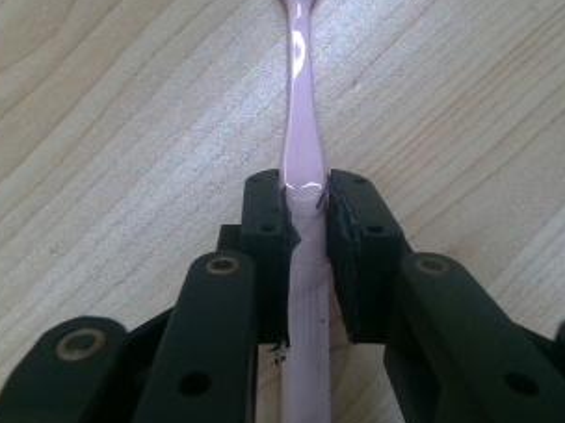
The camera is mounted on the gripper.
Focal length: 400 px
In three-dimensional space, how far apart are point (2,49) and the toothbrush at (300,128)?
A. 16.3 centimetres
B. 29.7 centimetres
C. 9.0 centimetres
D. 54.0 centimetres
C
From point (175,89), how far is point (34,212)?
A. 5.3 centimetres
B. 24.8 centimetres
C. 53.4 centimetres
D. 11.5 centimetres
A
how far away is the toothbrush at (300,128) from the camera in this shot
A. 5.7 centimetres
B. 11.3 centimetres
B
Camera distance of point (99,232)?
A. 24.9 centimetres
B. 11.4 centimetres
B
